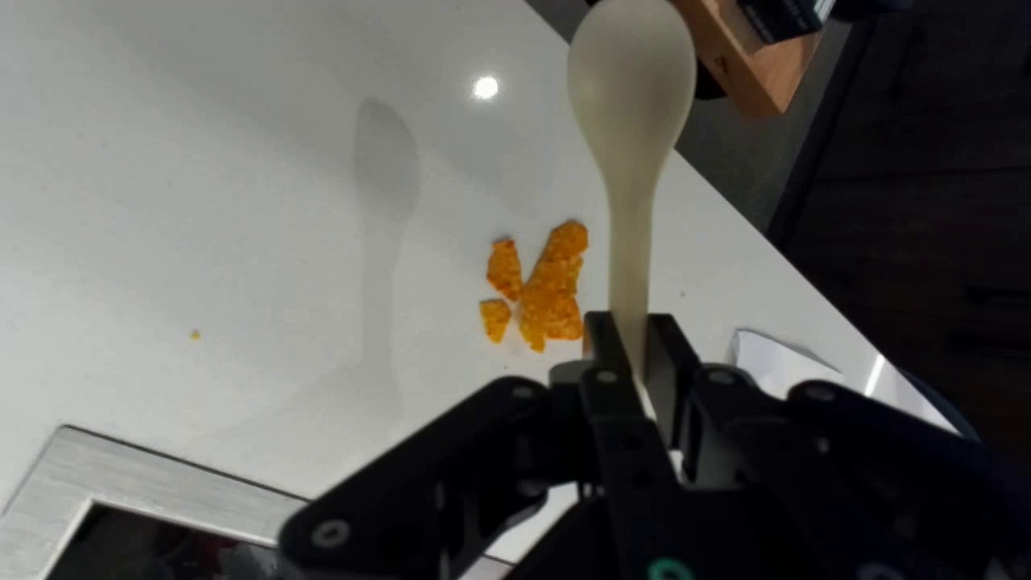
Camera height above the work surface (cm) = 20.8
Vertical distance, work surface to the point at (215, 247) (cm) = 0.0
